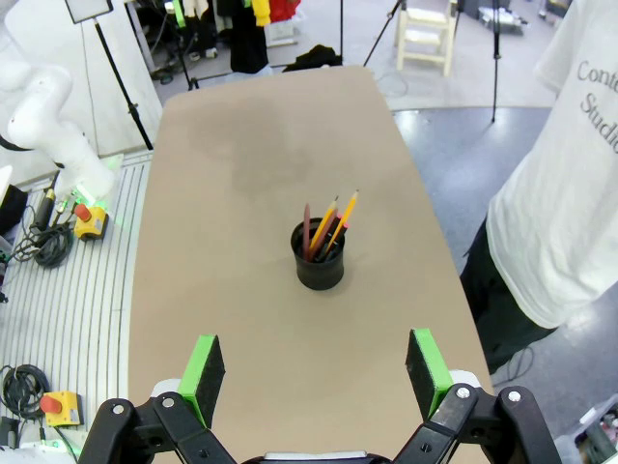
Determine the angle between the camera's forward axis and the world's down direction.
33°
